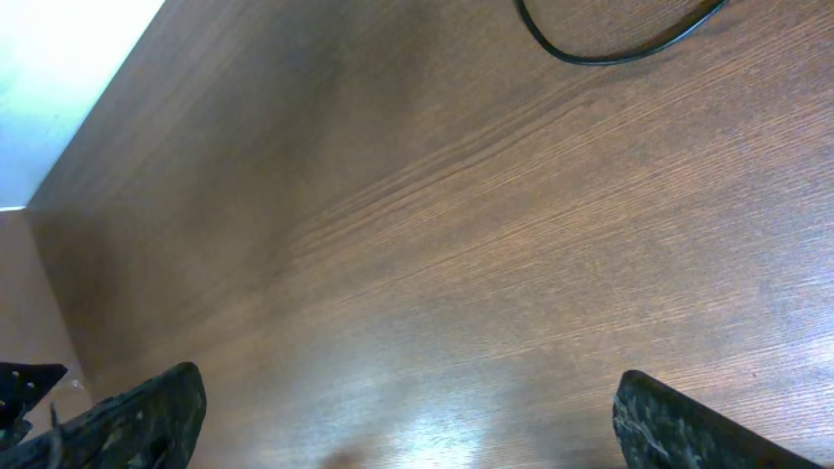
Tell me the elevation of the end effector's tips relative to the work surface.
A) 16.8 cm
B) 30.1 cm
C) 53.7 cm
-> B
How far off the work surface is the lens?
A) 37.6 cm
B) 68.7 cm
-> A
